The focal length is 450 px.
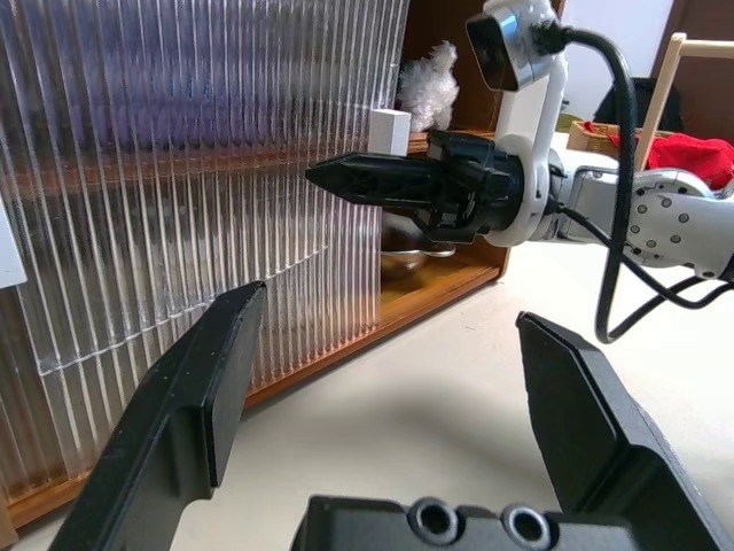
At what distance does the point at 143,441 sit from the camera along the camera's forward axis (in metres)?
0.06

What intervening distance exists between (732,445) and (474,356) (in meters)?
0.18

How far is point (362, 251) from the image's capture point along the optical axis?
328 millimetres

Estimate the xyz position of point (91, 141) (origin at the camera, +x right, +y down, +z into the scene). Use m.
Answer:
(-0.110, -0.053, 0.178)

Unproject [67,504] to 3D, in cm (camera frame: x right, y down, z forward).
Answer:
(-14.8, 11.3, 21.9)

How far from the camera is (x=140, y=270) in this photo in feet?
0.69

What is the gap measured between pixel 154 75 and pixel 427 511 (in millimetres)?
198

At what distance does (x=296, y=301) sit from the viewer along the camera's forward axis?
298mm

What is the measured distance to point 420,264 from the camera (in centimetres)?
48.2

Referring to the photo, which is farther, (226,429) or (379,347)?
(379,347)

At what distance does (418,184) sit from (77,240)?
0.16 metres

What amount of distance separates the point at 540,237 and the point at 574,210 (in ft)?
0.08

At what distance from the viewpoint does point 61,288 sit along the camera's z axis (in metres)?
0.19

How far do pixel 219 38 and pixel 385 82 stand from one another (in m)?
0.12

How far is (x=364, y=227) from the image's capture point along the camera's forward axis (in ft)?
1.05

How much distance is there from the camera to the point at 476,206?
238 millimetres

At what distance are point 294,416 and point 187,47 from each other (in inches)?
8.58

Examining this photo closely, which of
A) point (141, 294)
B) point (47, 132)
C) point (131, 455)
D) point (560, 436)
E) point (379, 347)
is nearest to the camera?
point (131, 455)

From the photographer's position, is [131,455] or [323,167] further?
[323,167]

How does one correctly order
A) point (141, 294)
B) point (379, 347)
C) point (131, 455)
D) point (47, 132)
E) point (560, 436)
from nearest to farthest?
point (131, 455)
point (560, 436)
point (47, 132)
point (141, 294)
point (379, 347)

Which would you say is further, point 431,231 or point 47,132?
point 431,231

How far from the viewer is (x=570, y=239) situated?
0.28 metres

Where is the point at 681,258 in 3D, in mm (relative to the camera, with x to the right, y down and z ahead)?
(178, -9, 253)
